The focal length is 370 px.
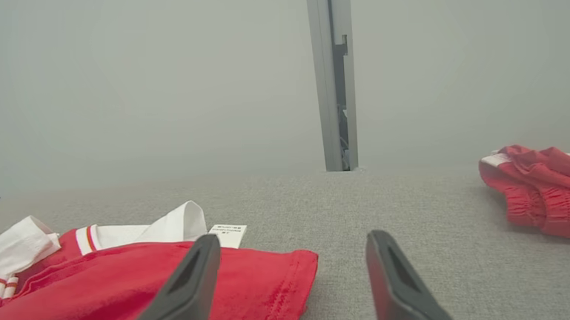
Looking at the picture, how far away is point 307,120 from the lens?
757 millimetres

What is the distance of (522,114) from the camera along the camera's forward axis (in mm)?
667

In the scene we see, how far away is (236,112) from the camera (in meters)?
0.780

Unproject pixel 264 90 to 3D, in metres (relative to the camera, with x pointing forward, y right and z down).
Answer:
(0.752, -0.042, -0.137)

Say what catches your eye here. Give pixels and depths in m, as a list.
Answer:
- shirt [125,301]: 0.211 m

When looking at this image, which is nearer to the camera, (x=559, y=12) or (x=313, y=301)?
(x=313, y=301)

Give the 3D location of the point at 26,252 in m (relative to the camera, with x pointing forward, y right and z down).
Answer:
(0.287, -0.209, 0.074)

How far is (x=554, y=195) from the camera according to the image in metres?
0.264

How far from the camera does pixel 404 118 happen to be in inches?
28.43

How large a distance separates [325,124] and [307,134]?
0.040 m

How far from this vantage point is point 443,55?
66.4 cm

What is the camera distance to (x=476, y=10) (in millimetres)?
627

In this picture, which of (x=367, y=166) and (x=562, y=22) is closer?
(x=562, y=22)

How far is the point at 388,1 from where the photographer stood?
65.5cm

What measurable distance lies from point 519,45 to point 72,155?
97.6 centimetres

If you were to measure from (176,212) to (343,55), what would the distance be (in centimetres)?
50.5

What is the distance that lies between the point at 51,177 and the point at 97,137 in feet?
0.691

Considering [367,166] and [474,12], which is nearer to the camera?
[474,12]
